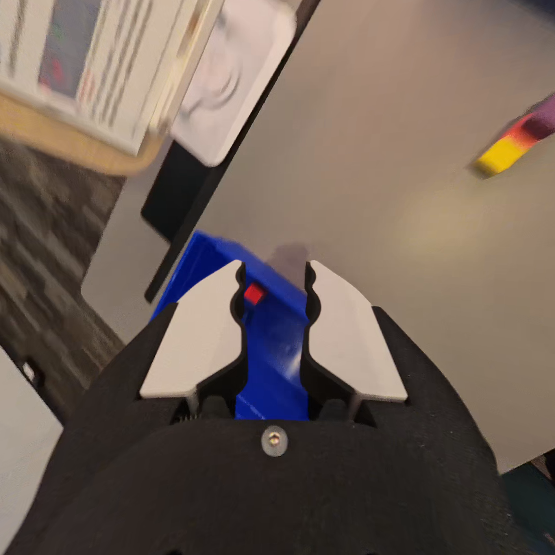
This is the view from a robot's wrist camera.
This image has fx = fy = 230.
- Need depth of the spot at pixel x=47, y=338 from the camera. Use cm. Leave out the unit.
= 197.0
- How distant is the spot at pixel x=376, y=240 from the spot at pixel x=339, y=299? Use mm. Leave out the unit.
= 253
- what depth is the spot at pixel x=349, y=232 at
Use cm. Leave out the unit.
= 32.7
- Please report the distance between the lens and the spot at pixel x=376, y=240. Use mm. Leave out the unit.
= 317
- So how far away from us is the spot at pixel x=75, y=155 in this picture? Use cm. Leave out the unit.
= 23.2
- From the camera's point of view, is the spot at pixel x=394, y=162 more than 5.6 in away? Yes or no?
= Yes
